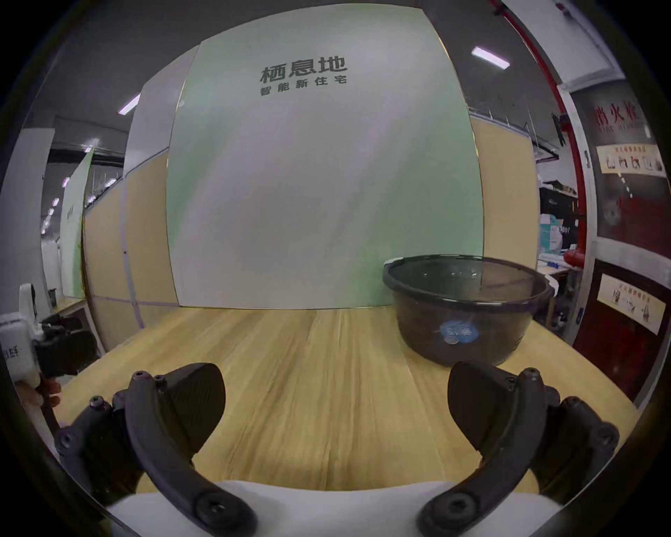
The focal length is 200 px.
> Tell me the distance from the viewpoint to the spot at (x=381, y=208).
around 534 mm
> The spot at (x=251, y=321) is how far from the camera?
around 533 mm
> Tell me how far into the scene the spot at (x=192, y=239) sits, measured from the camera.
around 576 mm
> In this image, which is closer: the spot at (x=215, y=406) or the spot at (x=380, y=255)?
the spot at (x=215, y=406)
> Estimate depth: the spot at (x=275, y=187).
around 536 mm
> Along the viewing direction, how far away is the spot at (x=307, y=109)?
around 481 mm
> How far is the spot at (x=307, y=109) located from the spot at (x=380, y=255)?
around 512 mm
